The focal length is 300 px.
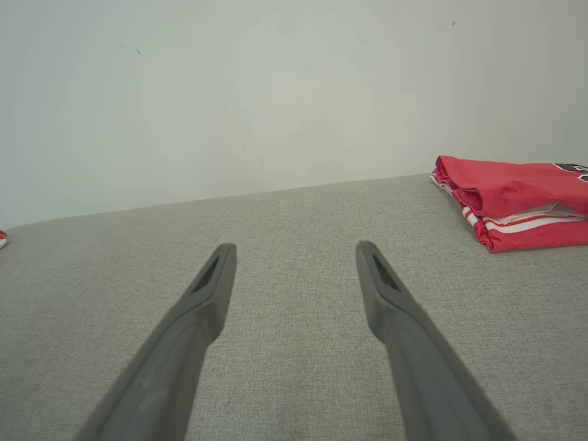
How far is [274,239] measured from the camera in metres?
0.331

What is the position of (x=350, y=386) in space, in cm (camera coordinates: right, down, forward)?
(3.5, 10.3, 18.5)

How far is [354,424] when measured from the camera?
167 millimetres

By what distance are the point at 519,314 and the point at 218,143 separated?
1.909 feet

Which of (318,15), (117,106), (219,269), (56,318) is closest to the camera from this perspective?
(219,269)

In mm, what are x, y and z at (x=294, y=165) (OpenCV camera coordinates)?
(1, -118, 641)

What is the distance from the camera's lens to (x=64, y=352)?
0.804ft

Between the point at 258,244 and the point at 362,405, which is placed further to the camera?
the point at 258,244

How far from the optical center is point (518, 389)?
0.166 meters

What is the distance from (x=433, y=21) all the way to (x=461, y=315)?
0.511 metres

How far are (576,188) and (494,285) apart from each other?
0.144 m

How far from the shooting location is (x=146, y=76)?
584 mm

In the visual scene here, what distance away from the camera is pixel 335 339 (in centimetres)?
21.3

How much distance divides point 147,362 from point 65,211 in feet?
2.869

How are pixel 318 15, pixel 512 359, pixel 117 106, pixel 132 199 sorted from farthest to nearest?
1. pixel 132 199
2. pixel 117 106
3. pixel 318 15
4. pixel 512 359

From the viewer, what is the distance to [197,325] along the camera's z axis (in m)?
0.078

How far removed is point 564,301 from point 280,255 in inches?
9.18

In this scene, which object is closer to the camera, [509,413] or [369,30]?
[509,413]

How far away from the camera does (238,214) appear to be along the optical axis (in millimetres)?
405

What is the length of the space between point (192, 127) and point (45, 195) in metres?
0.436

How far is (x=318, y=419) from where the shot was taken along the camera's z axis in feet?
0.566

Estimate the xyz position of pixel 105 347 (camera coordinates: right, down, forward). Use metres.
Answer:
(-0.152, 0.102, 0.242)
